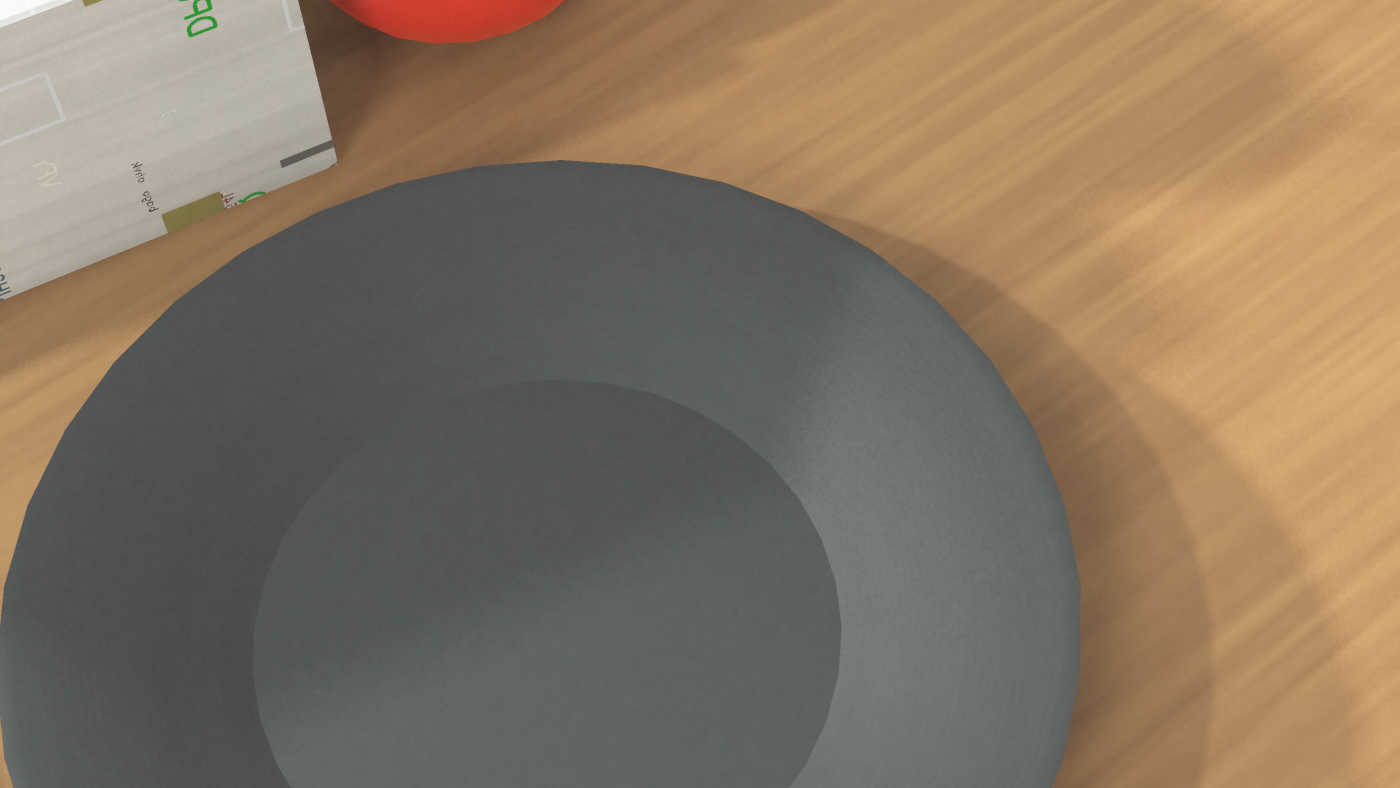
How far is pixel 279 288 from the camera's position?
39.0 centimetres

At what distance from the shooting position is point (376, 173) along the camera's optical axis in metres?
0.42

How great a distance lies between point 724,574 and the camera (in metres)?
0.37

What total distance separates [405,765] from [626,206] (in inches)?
4.31

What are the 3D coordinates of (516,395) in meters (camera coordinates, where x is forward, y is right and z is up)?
(0.392, -0.033, 0.000)

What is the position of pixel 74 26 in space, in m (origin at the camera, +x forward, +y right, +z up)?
(0.365, -0.104, 0.061)

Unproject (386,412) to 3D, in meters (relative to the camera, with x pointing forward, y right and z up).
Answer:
(0.390, -0.056, -0.003)

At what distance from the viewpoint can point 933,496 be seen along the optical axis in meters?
0.37

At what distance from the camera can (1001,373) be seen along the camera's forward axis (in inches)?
15.69

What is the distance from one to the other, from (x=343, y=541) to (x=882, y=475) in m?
0.09

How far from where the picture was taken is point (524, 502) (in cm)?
38.1

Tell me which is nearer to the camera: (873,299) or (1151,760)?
(1151,760)

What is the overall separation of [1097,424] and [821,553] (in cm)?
5.8

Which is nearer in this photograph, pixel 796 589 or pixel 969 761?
pixel 969 761

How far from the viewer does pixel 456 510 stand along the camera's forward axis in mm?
380

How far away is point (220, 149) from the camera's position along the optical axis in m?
0.41

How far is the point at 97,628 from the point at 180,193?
92mm

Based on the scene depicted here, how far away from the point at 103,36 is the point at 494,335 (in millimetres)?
85

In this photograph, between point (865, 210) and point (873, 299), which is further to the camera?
point (865, 210)

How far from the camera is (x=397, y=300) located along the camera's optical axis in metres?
0.39

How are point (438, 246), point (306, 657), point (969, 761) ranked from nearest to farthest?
point (969, 761) → point (306, 657) → point (438, 246)

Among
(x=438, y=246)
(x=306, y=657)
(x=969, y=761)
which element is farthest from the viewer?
(x=438, y=246)

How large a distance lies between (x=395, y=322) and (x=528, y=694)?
0.07m
